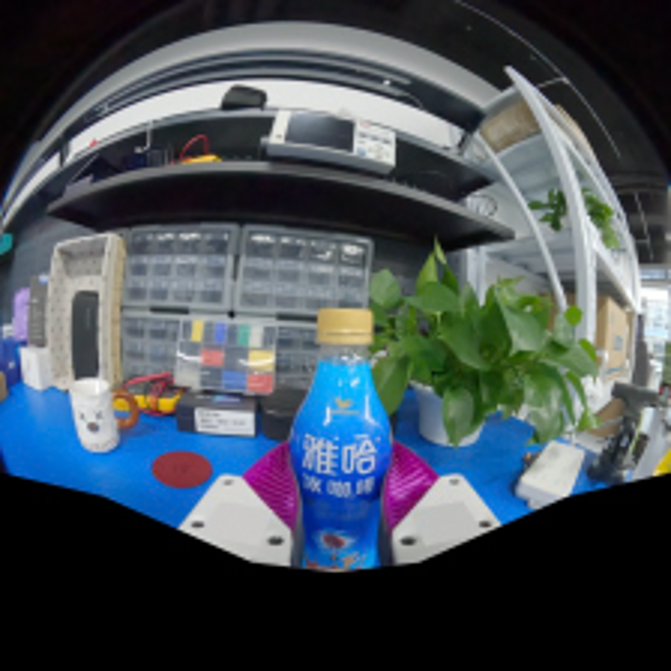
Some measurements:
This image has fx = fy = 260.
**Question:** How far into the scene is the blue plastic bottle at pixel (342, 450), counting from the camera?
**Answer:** In camera coordinates, the blue plastic bottle at pixel (342, 450) has a depth of 3.9 inches.

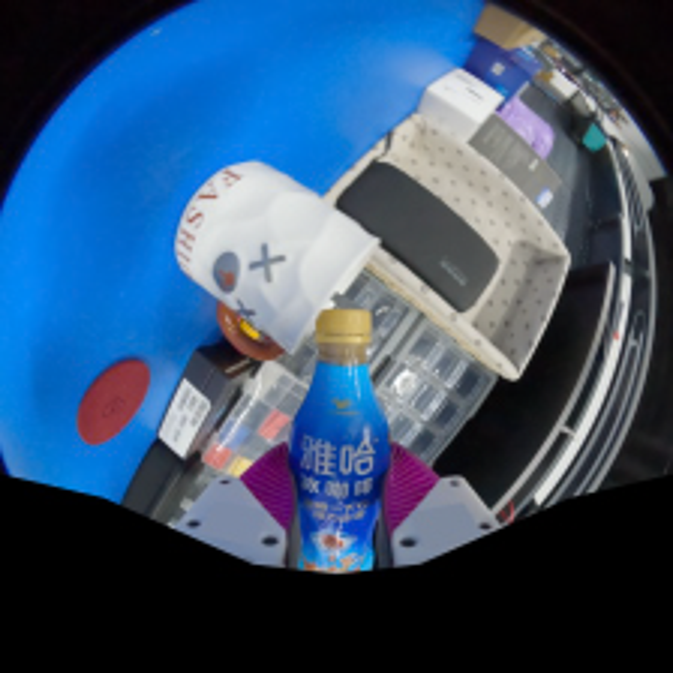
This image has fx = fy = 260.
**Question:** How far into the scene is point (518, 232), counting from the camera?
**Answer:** In camera coordinates, point (518, 232) has a depth of 14.0 inches.

